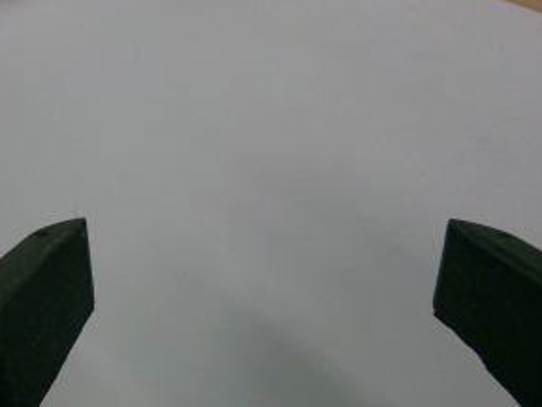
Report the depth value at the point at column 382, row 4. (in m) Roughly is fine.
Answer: 0.32 metres.
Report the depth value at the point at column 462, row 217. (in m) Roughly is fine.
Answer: 0.20 metres.
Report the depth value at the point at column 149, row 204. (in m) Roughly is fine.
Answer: 0.18 metres.
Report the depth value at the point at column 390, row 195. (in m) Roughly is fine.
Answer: 0.20 metres.
